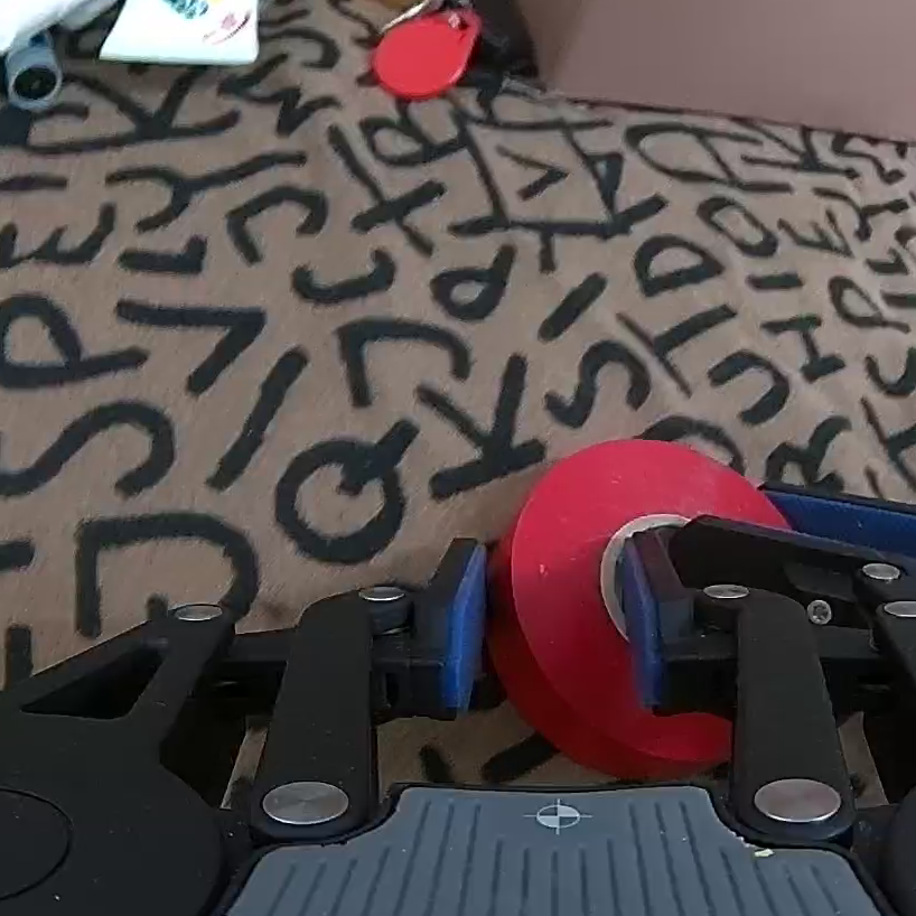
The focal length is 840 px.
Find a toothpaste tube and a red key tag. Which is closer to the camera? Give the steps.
Toothpaste tube: pixel (190, 9), depth ≈ 22.1 cm
Red key tag: pixel (420, 61), depth ≈ 26.5 cm
Depths: 22.1 < 26.5
Closer: toothpaste tube
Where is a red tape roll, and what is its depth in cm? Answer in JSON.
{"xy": [558, 652], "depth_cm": 13.9}
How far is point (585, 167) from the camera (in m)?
0.270
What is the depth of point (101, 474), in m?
0.156
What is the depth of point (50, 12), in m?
0.191
